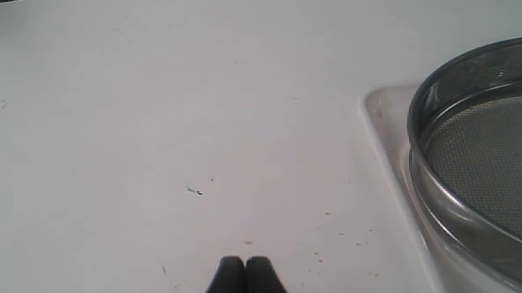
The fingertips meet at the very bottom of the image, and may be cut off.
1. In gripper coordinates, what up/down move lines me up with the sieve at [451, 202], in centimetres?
2.5 down
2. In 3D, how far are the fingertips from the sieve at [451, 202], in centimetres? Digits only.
16.2
